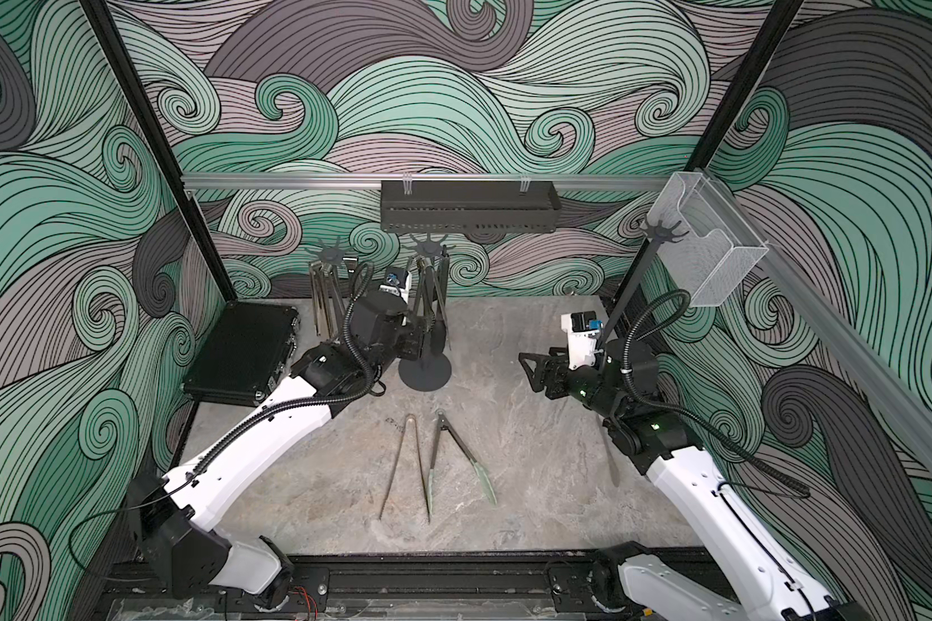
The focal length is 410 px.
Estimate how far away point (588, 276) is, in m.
1.23
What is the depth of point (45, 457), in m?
0.64
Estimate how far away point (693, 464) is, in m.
0.49
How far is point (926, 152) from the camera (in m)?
0.54
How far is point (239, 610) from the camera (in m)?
0.73
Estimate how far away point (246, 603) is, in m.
0.73
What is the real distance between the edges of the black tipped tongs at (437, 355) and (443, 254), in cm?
22.5
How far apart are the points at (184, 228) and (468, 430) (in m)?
0.87
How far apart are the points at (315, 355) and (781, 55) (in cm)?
99.1
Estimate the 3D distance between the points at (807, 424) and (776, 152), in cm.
49.3
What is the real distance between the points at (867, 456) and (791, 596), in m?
0.39
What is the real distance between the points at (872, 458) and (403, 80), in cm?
101.2
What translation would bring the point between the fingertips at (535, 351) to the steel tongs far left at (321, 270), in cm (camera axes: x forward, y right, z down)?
-2.7, -39.2, -14.6
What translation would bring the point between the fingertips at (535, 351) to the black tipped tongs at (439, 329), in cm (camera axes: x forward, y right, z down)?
10.6, -17.0, -4.2
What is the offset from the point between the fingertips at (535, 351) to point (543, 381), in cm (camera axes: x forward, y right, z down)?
-8.0, -1.1, 4.6
